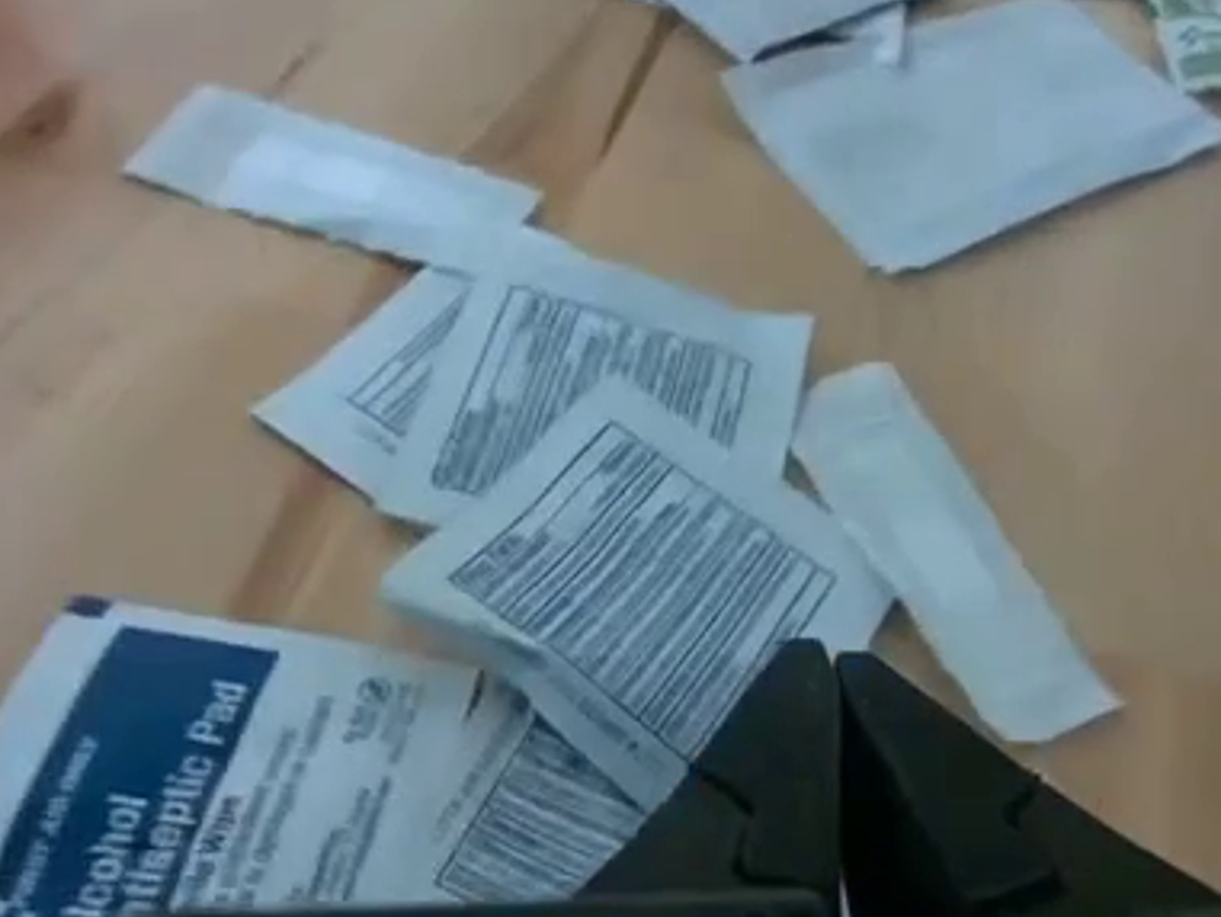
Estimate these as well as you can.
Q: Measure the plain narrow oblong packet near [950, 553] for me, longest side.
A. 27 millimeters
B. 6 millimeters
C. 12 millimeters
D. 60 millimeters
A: D.
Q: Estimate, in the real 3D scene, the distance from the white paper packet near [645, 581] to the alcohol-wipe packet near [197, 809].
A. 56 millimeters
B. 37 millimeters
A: A.
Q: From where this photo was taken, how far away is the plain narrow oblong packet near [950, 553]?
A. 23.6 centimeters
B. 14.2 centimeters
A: B.
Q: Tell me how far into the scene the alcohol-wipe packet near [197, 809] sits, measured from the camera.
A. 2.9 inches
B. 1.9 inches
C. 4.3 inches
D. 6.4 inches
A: C.
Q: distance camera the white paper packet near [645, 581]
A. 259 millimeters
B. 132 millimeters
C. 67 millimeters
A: B.
